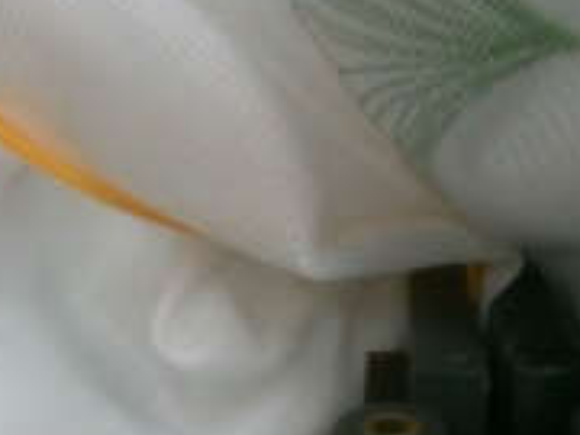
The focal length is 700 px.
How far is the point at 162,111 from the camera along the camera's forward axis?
91mm

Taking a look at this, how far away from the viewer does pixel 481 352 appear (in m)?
0.080

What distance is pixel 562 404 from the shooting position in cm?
7.3

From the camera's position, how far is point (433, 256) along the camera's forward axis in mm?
98

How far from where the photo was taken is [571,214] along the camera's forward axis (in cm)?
7.6

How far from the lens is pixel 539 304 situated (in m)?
0.088

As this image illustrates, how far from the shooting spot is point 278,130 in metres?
0.090

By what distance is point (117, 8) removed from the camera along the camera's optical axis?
0.280ft

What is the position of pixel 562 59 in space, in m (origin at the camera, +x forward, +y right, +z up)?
(0.071, 0.028, 0.017)

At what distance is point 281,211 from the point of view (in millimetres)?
93
